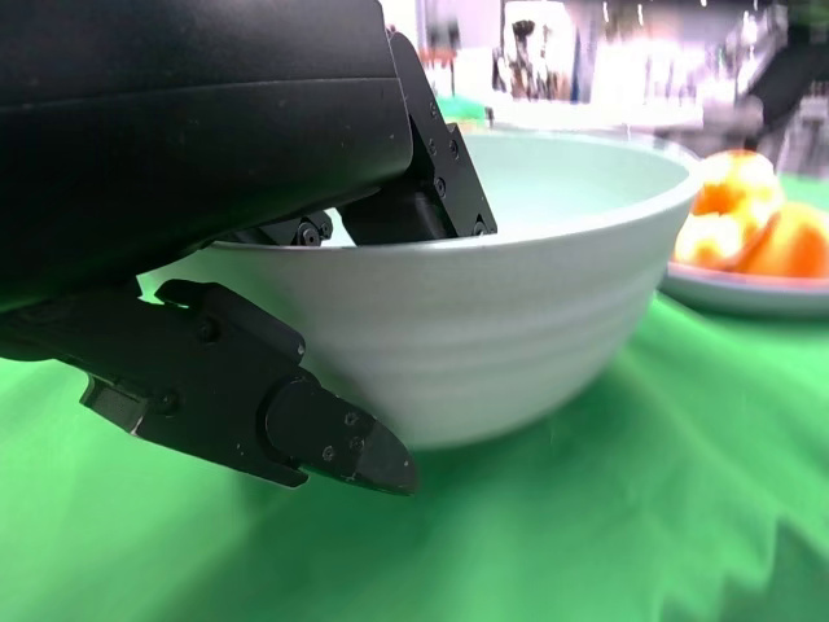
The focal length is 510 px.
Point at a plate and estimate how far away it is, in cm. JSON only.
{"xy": [753, 292], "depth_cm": 28.0}
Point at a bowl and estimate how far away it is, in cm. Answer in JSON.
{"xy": [518, 338], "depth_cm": 12.6}
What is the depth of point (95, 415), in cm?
20.1
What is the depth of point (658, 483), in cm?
17.0
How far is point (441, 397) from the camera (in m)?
0.135
